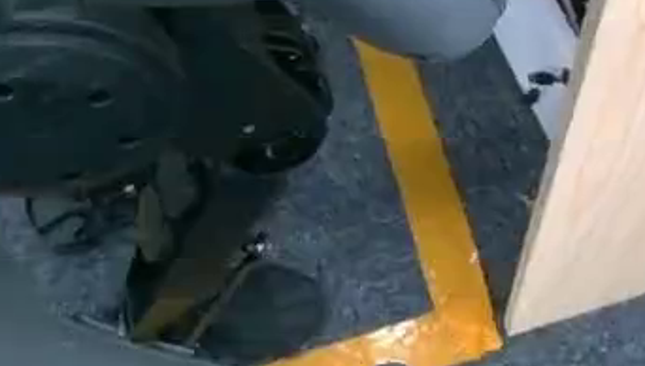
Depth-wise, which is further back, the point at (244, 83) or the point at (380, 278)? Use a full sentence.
As for the point at (244, 83) and the point at (380, 278), the farther away is the point at (380, 278).
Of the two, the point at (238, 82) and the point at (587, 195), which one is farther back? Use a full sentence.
For the point at (238, 82) versus the point at (587, 195), the deeper object is the point at (587, 195).
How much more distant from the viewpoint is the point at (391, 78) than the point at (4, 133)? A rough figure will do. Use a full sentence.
The distance from the camera to the point at (391, 78) minus the distance to the point at (4, 133) comes out to 582 millimetres.
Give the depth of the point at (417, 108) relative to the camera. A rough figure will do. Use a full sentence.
The image puts the point at (417, 108) at a depth of 920 millimetres.
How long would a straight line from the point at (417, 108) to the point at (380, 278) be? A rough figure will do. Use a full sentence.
In the real scene, the point at (417, 108) and the point at (380, 278) are separated by 205 millimetres, point to point.
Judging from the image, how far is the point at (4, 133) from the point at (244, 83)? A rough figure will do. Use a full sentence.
The actual distance between the point at (4, 133) and the point at (244, 83) is close to 130 millimetres.
